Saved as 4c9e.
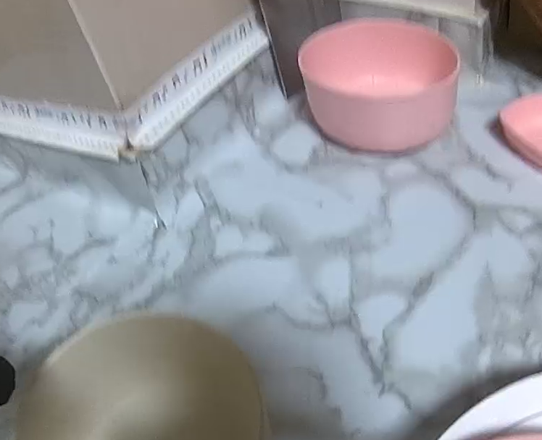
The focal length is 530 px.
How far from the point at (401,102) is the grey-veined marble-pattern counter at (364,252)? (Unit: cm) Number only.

9.7

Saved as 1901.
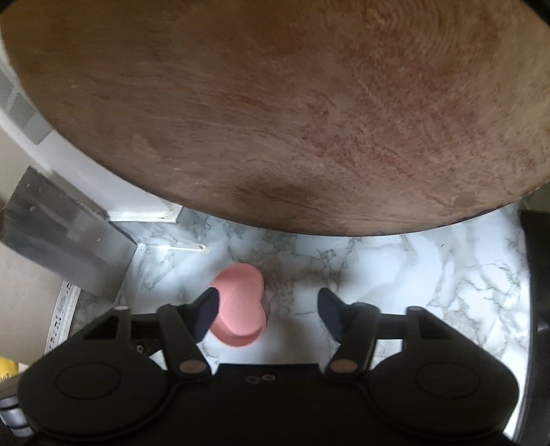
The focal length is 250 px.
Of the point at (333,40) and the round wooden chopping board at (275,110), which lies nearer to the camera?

point at (333,40)

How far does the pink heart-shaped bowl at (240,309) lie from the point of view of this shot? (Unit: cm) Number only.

22.0

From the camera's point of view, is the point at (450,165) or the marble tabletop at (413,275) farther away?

marble tabletop at (413,275)

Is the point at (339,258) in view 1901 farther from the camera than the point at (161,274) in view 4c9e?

no

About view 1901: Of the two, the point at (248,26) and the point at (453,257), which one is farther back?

point at (453,257)

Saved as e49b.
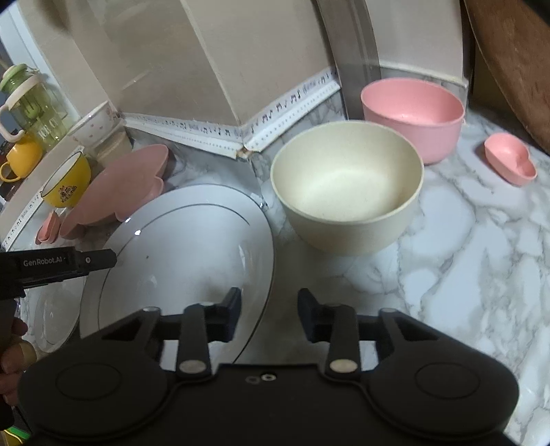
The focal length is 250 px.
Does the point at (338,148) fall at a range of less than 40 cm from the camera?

yes

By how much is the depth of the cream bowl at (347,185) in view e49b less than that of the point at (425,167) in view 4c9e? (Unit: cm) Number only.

12.8

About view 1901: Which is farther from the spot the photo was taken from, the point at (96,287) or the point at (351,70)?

point at (96,287)

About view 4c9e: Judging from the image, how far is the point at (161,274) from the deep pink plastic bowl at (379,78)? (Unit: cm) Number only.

23.3

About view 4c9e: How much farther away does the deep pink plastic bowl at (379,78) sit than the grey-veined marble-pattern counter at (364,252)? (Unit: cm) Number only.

10.3

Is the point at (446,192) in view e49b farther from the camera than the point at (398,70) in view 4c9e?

no

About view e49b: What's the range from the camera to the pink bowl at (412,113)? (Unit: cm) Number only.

24.9

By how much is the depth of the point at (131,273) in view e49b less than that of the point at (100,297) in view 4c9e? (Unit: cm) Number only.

10.3

